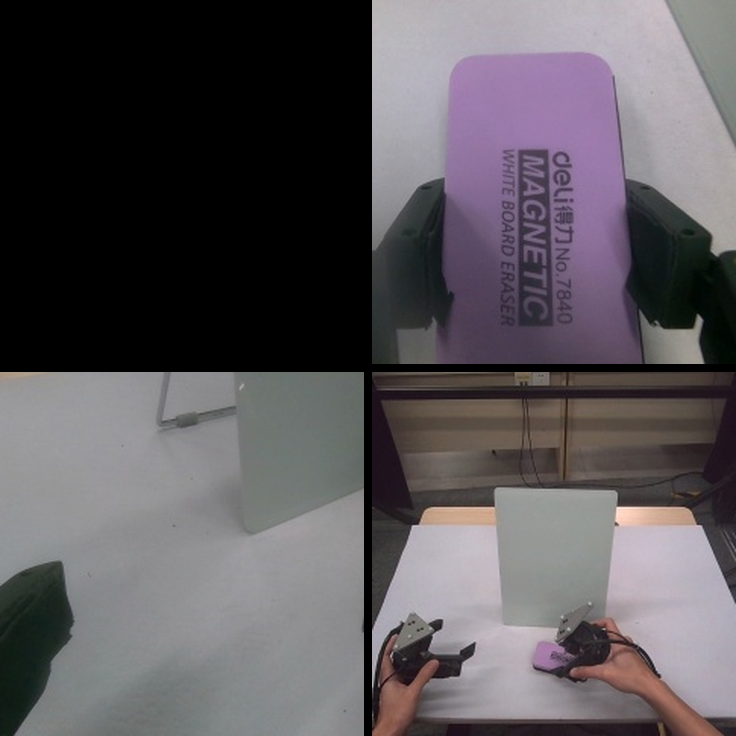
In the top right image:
Quick one: depth of the surface at <603, 70> in inches?
About 3.5 in
Along the viewing direction, how far away is the purple whiteboard eraser at <538, 205> in inches?
About 3.1 in
what depth is the surface at <521, 164> at
Measure in inches.
About 3.2 in
Given the surface at <565, 258> and the surface at <694, 182>, return the one closer to the camera.
The surface at <565, 258>
What's the range from the camera to the surface at <429, 343> in inches?
About 3.9 in
Depth to the surface at <442, 282>, please. Measure in inches.
About 2.8 in
